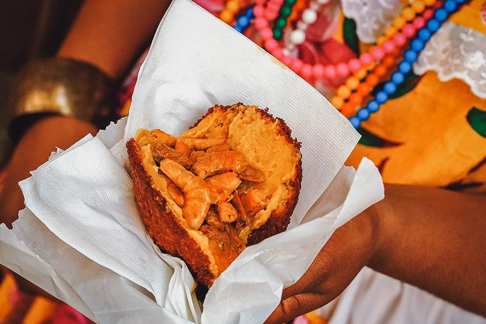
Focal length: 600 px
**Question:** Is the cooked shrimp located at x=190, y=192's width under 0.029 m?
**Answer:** Yes.

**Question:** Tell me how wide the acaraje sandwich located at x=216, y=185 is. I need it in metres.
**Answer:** 0.093 m wide.

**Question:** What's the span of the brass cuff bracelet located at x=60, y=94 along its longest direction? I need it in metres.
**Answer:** Approximately 0.077 m.

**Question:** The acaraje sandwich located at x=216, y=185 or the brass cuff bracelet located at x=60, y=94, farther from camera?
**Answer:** The brass cuff bracelet, by depth.

